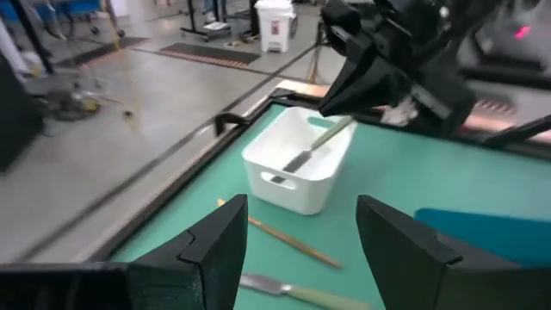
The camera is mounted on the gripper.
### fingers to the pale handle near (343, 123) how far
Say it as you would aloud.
forty-one centimetres

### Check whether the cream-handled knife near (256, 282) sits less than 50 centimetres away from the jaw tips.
yes

